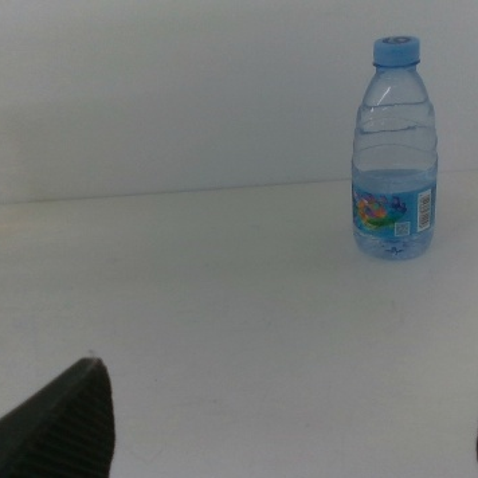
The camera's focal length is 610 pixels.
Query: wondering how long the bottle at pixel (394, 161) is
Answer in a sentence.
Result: From one end to the other, the bottle at pixel (394, 161) is roughly 16.6 cm.
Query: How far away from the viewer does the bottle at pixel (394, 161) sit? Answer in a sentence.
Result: Seen from the camera, the bottle at pixel (394, 161) lies at a depth of 45.2 cm.
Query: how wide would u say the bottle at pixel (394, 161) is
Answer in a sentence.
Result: The width across the bottle at pixel (394, 161) works out to 6.1 cm.
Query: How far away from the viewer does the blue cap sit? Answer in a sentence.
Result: The z-distance from the camera to the blue cap is 42.7 cm.
